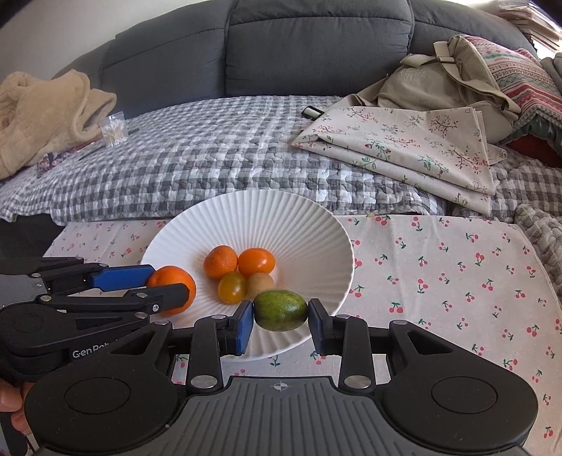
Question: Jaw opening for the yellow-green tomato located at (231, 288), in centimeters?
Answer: Just about 2.8 centimeters.

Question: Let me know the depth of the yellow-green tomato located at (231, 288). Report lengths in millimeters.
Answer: The yellow-green tomato located at (231, 288) sits about 239 millimeters away.

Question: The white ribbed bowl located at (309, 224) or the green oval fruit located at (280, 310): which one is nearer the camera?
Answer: Should be the green oval fruit.

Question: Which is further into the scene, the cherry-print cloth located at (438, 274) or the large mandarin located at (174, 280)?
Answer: That's the cherry-print cloth.

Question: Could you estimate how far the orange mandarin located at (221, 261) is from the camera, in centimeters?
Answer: Roughly 25.3 centimeters.

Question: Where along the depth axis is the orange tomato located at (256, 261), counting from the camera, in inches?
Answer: 10.1 inches, roughly.

